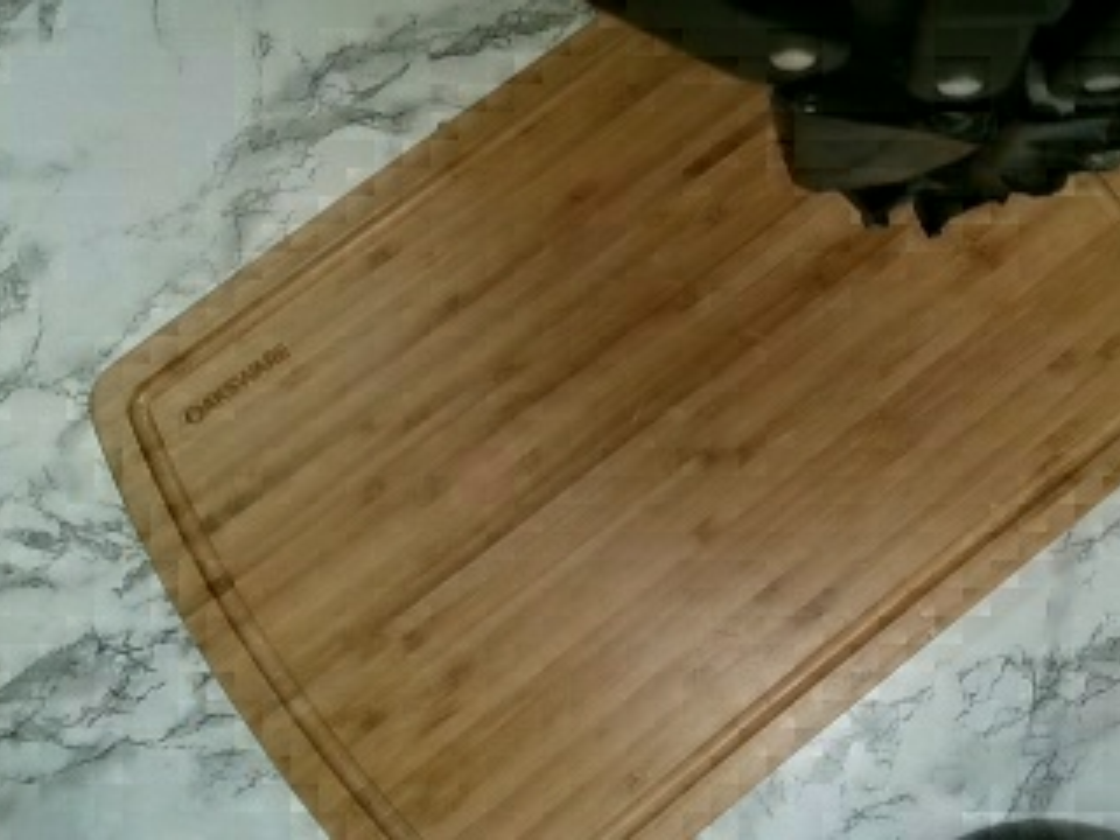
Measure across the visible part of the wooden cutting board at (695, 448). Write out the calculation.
True size ≈ 29.5 cm
Edge pixels: (456, 118), (869, 688)
Size in pixels = √((869 − 456)² + (688 − 118)²) = 704 px
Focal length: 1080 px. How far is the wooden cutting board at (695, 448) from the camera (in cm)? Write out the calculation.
Depth = focal length × true size / size in pixels = 1080 × 29.5 / 704 = 45.3 cm
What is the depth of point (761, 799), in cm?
41.8
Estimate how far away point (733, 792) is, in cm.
41.7
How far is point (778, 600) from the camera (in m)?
0.424
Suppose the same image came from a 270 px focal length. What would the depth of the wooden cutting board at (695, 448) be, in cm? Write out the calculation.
Depth = focal length × true size / size in pixels = 270 × 29.5 / 704 = 11.3 cm
